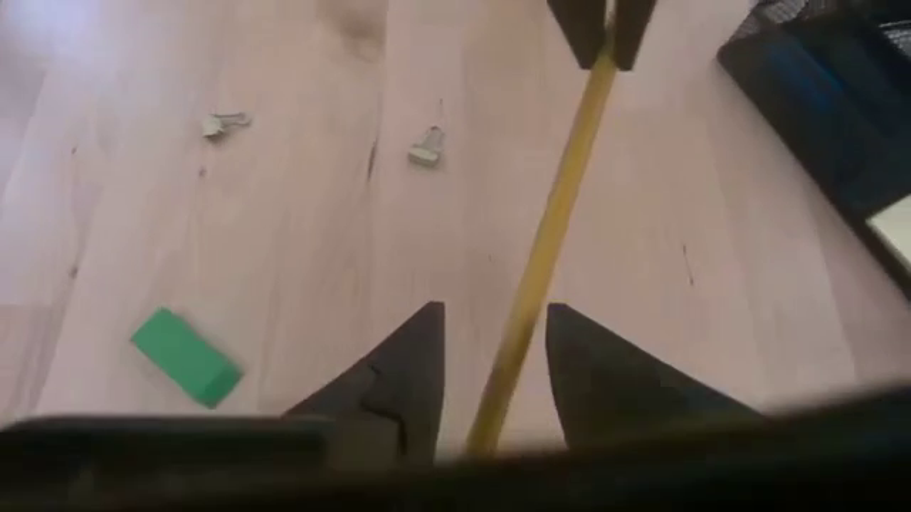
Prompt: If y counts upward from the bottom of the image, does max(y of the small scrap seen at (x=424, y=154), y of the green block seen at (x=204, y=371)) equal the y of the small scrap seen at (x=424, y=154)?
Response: yes

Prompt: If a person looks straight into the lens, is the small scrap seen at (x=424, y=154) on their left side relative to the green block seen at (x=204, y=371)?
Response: yes

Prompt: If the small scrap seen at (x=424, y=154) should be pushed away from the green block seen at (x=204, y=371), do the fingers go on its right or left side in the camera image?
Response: left

